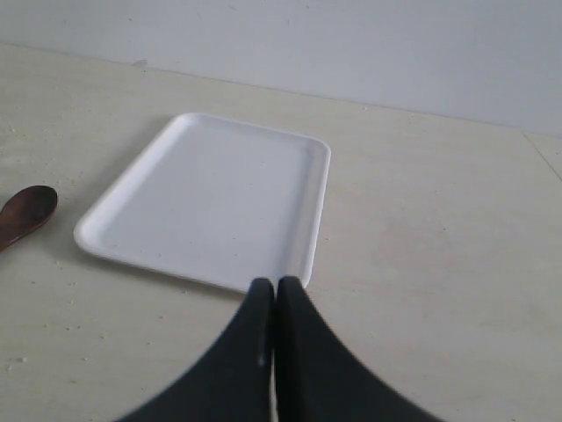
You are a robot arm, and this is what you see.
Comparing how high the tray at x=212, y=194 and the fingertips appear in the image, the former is higher.
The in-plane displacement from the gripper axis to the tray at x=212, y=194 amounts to 6.3 cm to the left and 8.0 cm down.
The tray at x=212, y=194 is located 31.7 cm from the end effector's fingertips.
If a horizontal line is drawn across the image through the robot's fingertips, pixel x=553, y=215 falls above it.
